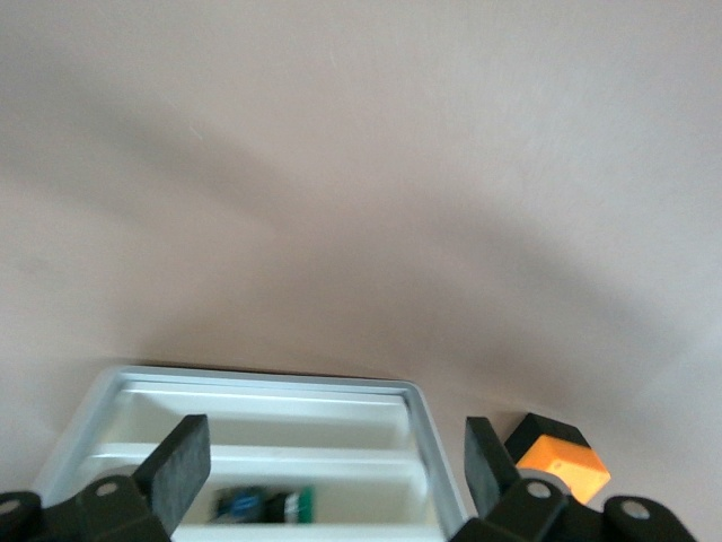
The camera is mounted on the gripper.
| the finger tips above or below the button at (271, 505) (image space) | above |
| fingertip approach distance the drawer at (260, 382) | 9.3 in |
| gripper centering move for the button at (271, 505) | left 2.5 in, then down 5.4 in |
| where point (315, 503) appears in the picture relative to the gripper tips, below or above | below |
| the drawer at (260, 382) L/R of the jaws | left |
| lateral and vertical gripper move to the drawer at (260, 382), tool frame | left 3.4 in, then down 2.3 in |
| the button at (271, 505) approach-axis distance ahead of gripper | 6.8 in |
